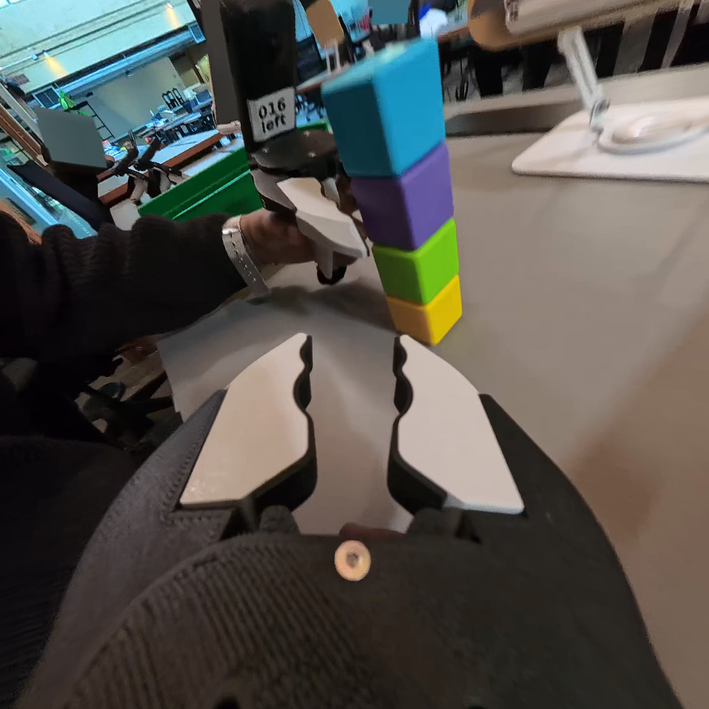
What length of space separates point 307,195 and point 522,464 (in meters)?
0.204

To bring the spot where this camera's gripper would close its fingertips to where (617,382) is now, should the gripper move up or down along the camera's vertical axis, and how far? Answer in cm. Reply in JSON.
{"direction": "down", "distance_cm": 2.3}

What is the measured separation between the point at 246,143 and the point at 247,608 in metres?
0.307

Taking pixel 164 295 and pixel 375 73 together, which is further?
pixel 164 295

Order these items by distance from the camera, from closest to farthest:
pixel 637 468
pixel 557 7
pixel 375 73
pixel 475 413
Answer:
pixel 475 413 < pixel 375 73 < pixel 637 468 < pixel 557 7

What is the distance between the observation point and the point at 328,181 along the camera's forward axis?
0.243m

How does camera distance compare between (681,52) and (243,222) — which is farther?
(681,52)

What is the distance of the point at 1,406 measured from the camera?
0.760 ft

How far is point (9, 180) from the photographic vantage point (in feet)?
15.082

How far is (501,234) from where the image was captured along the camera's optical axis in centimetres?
30.1

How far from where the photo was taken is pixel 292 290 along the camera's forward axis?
0.367m

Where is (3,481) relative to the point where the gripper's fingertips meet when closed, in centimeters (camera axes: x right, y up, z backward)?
(-22.2, -8.7, -4.3)

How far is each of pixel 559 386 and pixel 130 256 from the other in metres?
0.399

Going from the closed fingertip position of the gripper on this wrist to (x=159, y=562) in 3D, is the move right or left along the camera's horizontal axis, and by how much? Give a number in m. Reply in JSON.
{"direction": "left", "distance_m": 0.034}

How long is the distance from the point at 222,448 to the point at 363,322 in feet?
0.726

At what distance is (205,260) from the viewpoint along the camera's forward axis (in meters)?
0.326

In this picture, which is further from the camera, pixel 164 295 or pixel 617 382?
pixel 164 295

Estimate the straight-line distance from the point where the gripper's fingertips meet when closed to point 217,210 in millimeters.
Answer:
364

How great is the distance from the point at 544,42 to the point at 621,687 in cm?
214.3

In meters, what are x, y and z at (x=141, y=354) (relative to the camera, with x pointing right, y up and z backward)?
(-1.281, -0.001, -1.786)

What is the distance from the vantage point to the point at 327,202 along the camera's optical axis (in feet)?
0.648

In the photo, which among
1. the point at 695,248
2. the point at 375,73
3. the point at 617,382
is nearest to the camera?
the point at 375,73

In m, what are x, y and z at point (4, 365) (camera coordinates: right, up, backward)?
(-0.392, -0.012, -0.334)

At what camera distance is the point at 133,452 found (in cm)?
33.6

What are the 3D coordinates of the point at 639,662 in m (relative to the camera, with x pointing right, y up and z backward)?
(0.042, -0.045, -0.043)

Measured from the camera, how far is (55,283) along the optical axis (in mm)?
293

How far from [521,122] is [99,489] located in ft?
2.266
